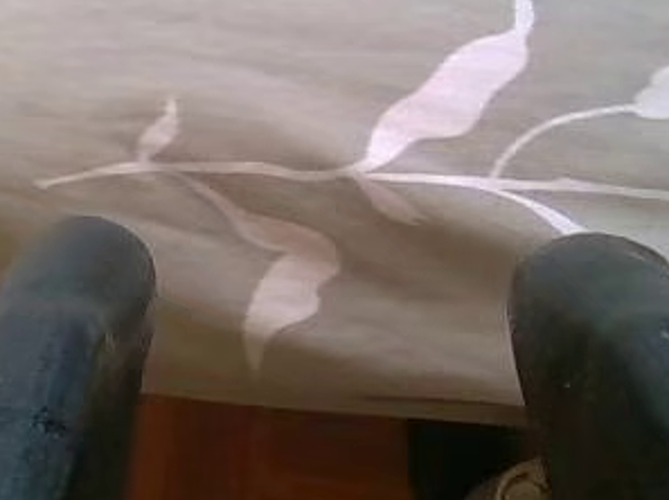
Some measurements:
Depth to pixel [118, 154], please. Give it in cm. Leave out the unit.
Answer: 26.7
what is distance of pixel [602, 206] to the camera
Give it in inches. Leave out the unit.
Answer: 10.2
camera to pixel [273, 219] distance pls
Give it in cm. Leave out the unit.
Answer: 27.0
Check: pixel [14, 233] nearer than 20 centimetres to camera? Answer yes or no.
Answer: no
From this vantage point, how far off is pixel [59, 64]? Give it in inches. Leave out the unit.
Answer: 10.4
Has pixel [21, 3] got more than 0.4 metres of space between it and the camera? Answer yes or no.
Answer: no
